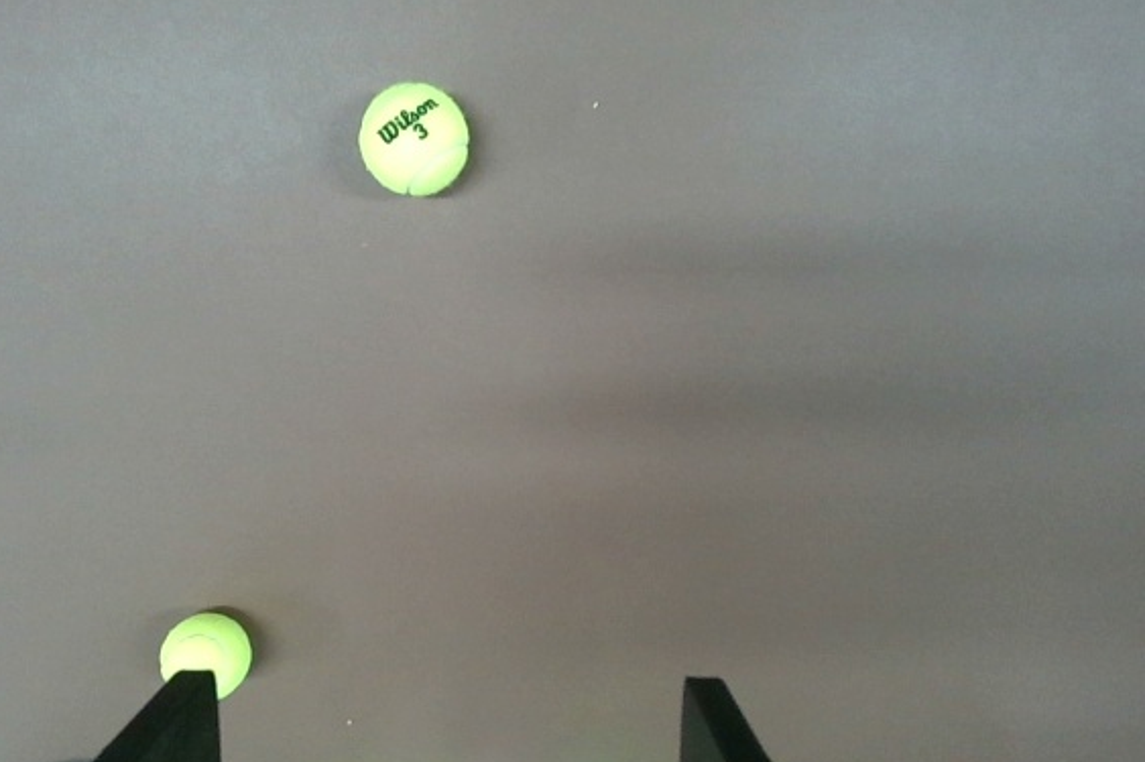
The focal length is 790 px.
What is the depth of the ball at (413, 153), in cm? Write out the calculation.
Real span ~ 6.5 cm
Opposite edges: (413, 84), (413, 196)
Span in the image = 196 - 84 = 112 px
Distance from the camera = focal length * real span / span in the image = 790 * 6.5 / 112 = 45.8 cm
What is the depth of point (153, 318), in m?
0.562
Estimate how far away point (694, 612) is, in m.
0.651
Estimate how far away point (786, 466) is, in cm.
61.4
